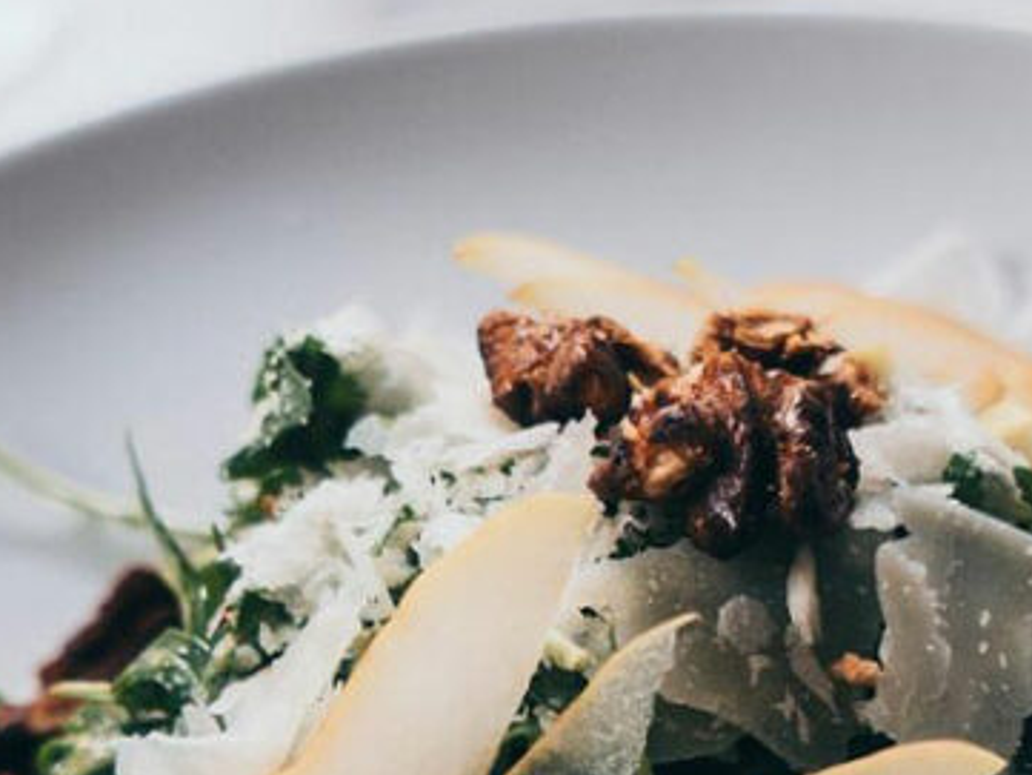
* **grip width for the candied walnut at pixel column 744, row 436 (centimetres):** 2.7
